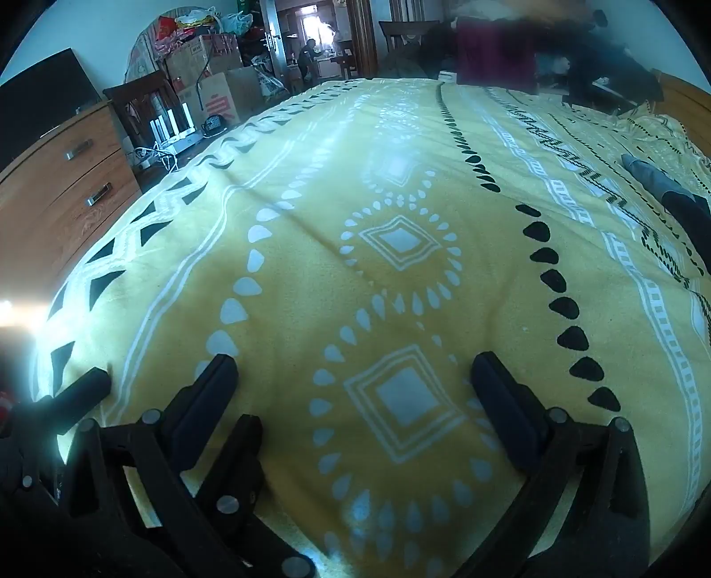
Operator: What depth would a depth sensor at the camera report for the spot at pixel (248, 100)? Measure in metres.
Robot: 1.19
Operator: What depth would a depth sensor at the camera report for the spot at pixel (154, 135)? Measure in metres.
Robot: 0.93
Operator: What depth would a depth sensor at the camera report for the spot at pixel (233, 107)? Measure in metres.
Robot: 1.06
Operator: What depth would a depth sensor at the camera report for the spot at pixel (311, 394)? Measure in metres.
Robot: 0.10
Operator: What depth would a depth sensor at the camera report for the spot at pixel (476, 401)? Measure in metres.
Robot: 0.10
